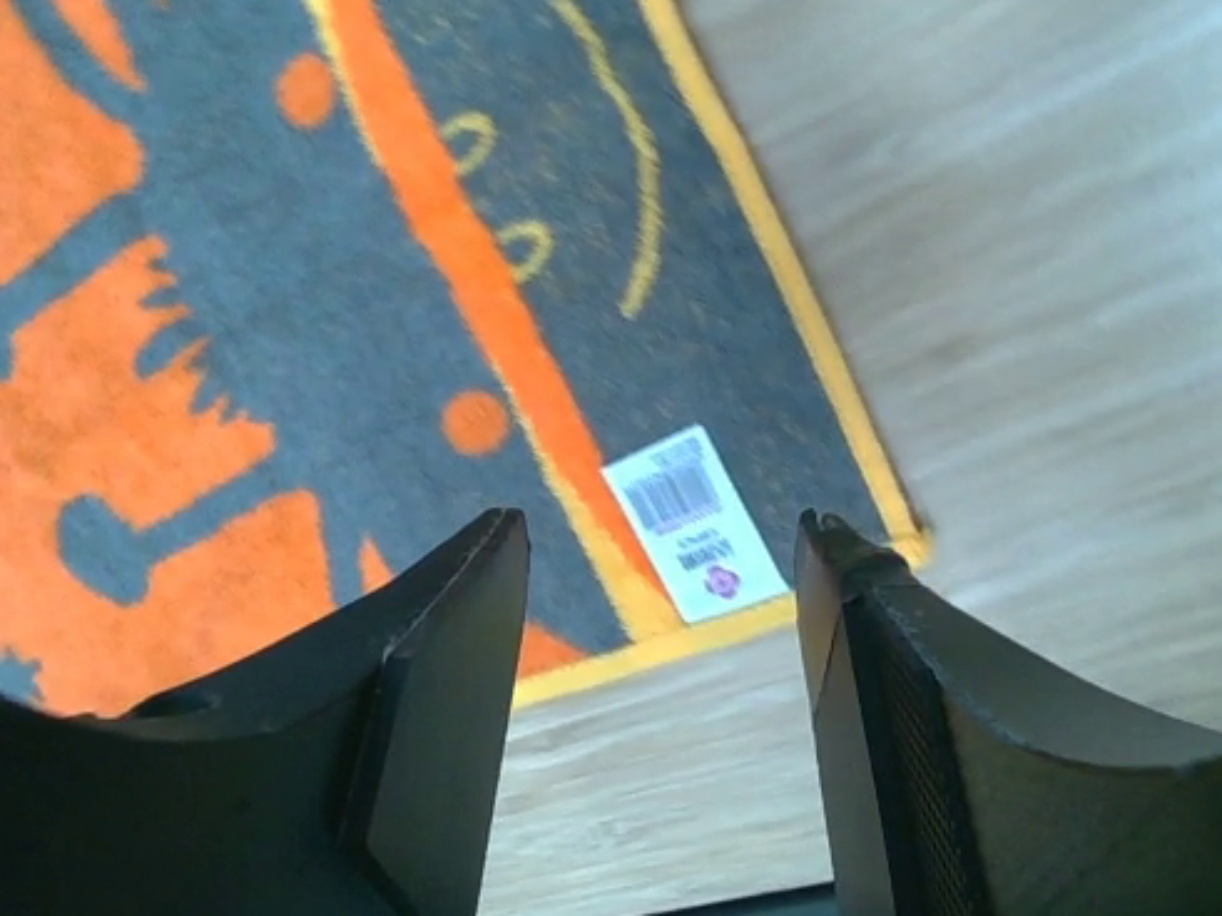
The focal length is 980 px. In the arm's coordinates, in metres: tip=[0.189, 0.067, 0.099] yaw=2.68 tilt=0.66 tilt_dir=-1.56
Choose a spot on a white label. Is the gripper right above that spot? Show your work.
White label: at (680, 499)
Where the gripper would land: (791, 393)
Error right in the image ≈ -0.026 m
Error up in the image ≈ -0.030 m
Image right, in the arm's axes = (cos(yaw), sin(yaw)) = (cos(2.68), sin(2.68)) = (-0.895, 0.445)
Image up, in the arm's axes = (-sin(yaw), cos(yaw)) = (-0.445, -0.895)
Move = error right × image right + error up × image up = -0.026 × (-0.895, 0.445) + (-0.030) × (-0.445, -0.895) = (0.037, 0.015) m
Goal = tip + move = (0.189, 0.067) + (0.037, 0.015) = (0.226, 0.082) m
Length of the move = √(0.037² + 0.015²) = 0.040 m
Lined up (within 0.02 m)? 0.040 ≥ 0.02, so no
